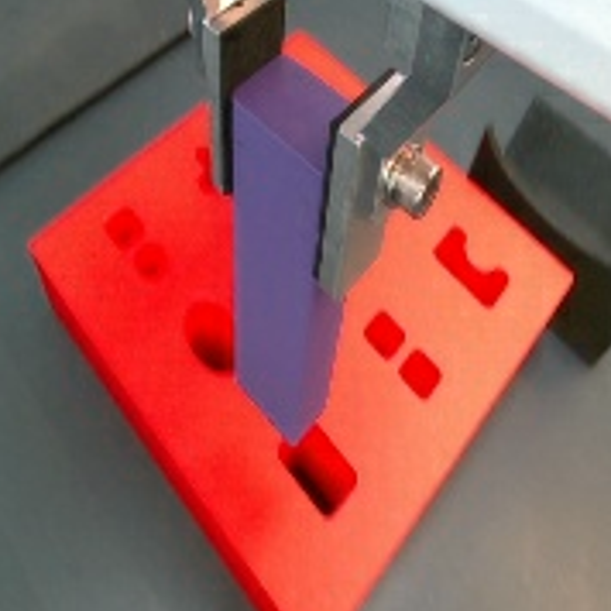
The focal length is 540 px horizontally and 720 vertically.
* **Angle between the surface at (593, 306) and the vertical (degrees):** 1
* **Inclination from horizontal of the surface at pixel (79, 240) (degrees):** 0
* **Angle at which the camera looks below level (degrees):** 55
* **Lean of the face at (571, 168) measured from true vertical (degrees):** 33
